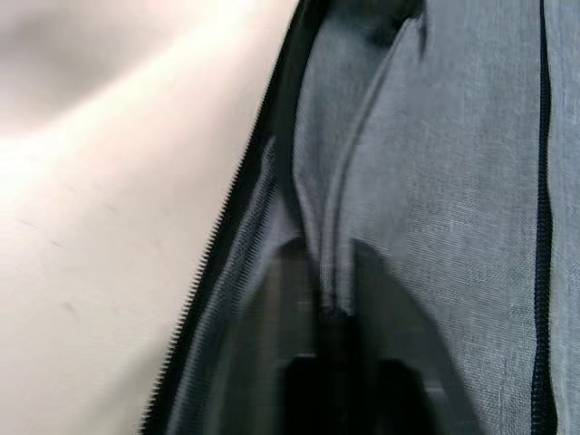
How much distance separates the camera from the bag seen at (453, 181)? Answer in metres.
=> I'd estimate 0.116 m.
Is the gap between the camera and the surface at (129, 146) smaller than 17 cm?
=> yes
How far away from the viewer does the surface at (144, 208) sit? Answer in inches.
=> Roughly 4.7 in.
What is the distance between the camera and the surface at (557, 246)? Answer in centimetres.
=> About 10.6 cm.
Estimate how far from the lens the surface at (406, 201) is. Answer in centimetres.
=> 11.0 cm.
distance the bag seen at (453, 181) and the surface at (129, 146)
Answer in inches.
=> Roughly 4.5 in in a straight line.
